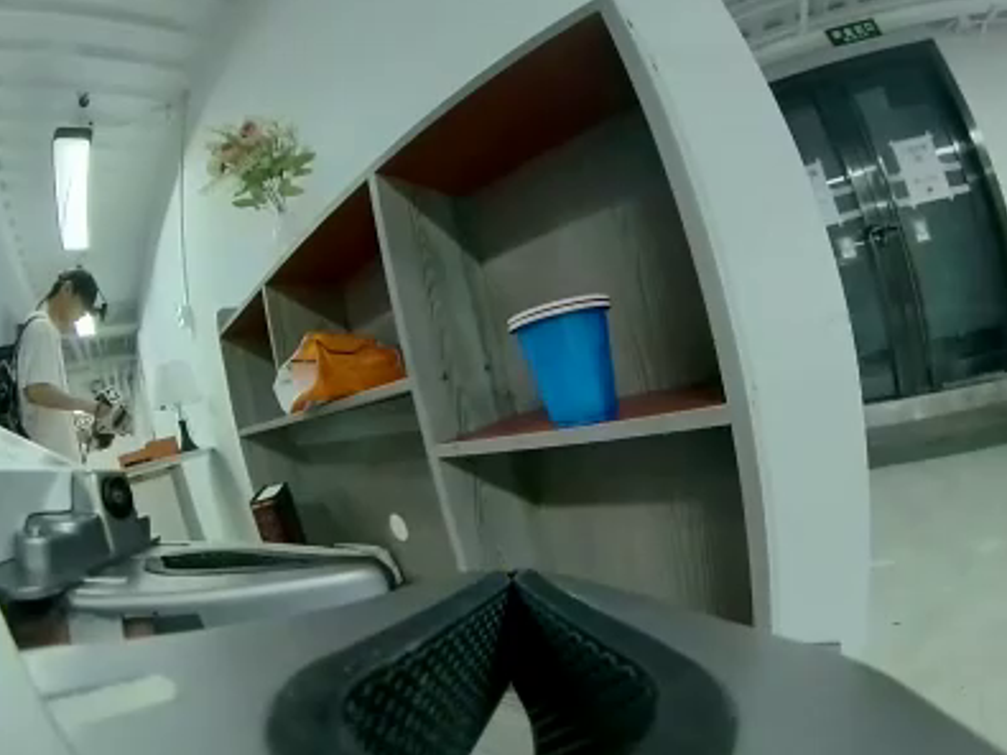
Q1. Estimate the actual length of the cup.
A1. Approximately 3.3 inches

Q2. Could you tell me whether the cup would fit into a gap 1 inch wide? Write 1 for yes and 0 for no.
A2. 0

